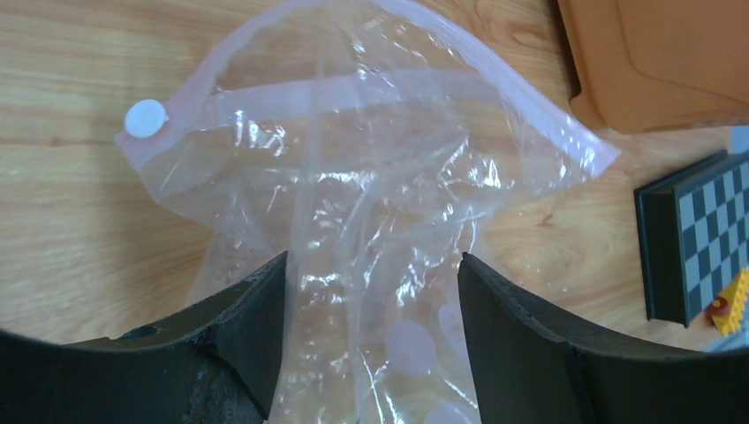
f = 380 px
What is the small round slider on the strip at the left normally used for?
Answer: It is used to open and close the seal by sliding it along the strip.
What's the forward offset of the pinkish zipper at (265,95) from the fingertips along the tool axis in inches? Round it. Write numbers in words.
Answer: Four inches.
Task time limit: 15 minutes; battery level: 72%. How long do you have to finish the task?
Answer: 15 minutes
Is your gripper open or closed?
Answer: Your gripper is open.
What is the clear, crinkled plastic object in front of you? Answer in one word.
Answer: Bag
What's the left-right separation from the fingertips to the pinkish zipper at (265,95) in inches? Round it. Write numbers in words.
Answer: Left two inches.
